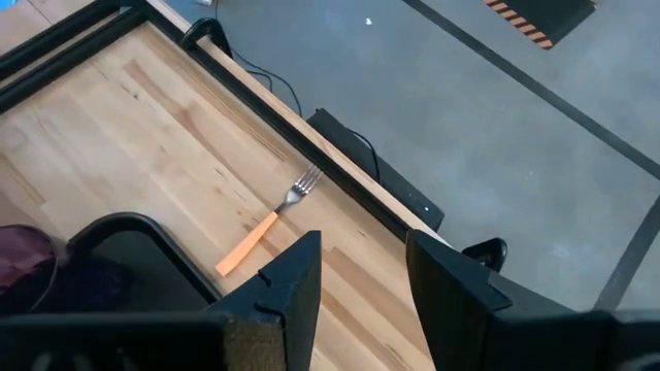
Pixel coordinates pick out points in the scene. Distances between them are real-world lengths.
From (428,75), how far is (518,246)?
892 mm

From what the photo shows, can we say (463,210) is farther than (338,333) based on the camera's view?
Yes

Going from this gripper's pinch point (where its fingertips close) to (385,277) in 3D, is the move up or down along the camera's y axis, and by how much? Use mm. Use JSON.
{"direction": "down", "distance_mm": 111}

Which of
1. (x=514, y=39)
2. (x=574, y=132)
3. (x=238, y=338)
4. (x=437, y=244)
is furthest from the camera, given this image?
(x=514, y=39)

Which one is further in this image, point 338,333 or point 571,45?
point 571,45

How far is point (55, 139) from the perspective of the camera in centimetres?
51.1

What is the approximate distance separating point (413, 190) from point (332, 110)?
0.772 metres

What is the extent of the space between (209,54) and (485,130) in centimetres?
134.4

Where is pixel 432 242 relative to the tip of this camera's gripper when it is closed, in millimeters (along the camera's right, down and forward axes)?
(16, -3, -16)

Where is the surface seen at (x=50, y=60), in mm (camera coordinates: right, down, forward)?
(-472, -206, 545)

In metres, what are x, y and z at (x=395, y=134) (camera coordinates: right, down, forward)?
(0.268, -0.232, 1.524)

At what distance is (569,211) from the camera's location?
1.437m

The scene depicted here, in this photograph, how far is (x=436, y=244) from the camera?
92 millimetres

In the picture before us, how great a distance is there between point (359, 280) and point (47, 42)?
0.637 meters

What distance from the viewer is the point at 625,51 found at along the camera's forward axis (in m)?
1.777

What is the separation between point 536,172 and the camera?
149.4cm

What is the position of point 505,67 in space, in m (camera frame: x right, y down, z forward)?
(0.861, -0.601, 1.693)

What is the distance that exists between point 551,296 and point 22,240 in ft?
5.119

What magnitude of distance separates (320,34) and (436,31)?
0.614m

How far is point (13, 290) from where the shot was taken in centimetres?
31.8

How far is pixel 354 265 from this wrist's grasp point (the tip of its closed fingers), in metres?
0.377

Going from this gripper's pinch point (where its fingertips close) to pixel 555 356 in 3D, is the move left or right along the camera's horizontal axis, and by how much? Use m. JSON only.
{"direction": "right", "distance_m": 0.019}

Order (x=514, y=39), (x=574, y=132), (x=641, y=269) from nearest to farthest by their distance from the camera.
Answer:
(x=641, y=269)
(x=574, y=132)
(x=514, y=39)

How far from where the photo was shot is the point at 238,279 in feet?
1.499

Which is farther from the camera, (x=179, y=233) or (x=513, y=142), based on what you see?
(x=513, y=142)

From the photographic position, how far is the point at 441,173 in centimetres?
146.7

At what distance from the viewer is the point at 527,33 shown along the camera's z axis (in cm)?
178.0
